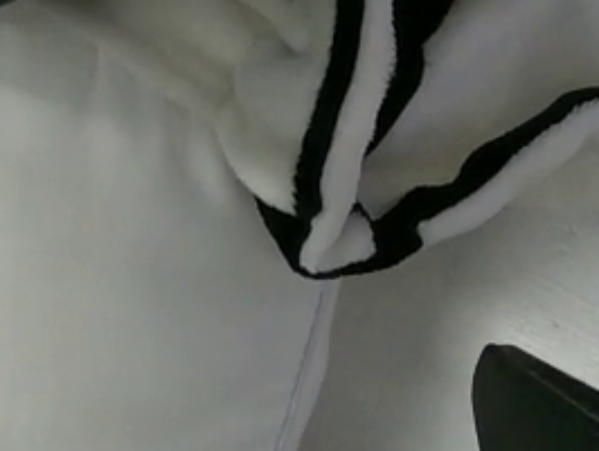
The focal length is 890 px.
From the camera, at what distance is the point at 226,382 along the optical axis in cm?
25.4

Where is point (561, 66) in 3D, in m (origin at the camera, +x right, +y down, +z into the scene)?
(0.074, -0.045, 0.261)

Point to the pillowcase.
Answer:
[406,80]

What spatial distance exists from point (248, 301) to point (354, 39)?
8.5cm

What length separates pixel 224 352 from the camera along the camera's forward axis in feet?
0.817

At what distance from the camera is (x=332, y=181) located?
20.0 cm

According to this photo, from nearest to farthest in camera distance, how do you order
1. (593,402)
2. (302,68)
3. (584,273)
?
(593,402)
(302,68)
(584,273)

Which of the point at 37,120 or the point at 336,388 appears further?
the point at 336,388

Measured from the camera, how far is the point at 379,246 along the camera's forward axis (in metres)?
0.220

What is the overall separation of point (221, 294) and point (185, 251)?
0.017 meters

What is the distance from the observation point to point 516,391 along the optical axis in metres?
0.127

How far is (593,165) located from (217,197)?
125 millimetres

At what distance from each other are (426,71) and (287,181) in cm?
5.0

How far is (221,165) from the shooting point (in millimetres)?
227

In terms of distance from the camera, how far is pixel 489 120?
250mm

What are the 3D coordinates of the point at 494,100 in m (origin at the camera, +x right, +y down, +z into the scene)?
(0.053, -0.034, 0.248)

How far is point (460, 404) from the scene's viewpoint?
1.147 ft
